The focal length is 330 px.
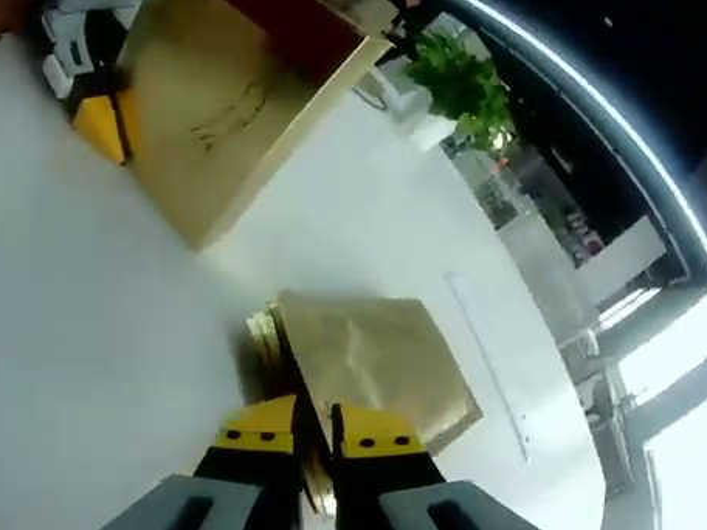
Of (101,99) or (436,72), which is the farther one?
(436,72)

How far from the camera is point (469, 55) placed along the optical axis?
0.678 metres

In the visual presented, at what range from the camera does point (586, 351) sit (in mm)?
2189

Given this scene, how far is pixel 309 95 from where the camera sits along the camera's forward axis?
0.396 feet

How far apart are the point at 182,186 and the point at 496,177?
12.408ft

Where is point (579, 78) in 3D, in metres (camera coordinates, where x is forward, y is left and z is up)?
(2.935, -2.919, 2.264)

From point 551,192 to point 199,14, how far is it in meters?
6.231

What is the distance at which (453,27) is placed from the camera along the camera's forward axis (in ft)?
14.259

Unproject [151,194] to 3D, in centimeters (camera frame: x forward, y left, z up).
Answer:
(17.4, 12.5, 4.3)

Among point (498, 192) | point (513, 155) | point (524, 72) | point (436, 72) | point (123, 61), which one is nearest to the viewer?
point (123, 61)

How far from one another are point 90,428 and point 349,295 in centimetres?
21.3

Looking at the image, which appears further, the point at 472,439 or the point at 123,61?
the point at 472,439

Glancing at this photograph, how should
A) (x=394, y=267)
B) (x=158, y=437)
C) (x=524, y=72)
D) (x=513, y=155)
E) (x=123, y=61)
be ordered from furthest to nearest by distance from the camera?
(x=513, y=155), (x=524, y=72), (x=394, y=267), (x=123, y=61), (x=158, y=437)

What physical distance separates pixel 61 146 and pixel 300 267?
195mm

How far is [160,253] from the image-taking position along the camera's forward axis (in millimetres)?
165

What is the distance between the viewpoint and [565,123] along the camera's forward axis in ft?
14.228

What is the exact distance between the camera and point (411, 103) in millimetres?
824

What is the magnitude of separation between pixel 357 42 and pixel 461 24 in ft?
19.840

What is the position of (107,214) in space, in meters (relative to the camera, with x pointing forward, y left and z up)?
(0.147, 0.138, 0.027)

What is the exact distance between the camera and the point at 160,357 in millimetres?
135

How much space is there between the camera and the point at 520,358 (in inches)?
20.25

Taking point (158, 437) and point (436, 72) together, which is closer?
point (158, 437)

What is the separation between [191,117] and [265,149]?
4.7 cm
